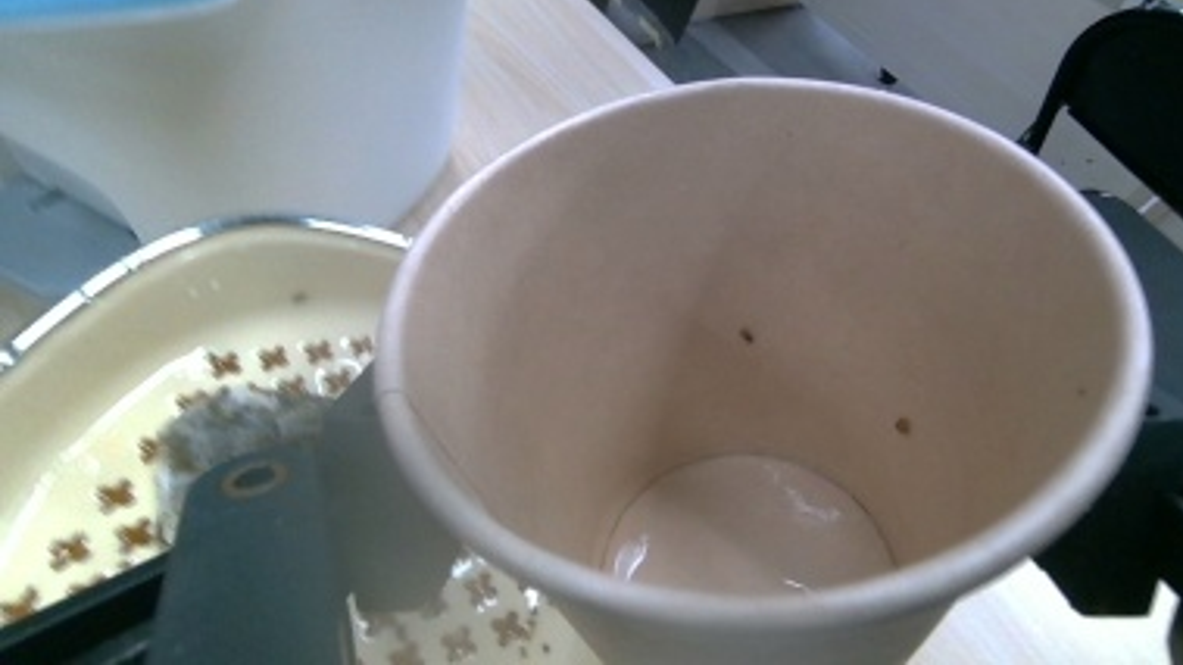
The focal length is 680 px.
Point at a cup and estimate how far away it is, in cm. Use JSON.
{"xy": [766, 344], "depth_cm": 12.9}
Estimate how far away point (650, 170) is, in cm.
9.9
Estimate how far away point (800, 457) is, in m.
0.142
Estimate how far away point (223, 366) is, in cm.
17.6
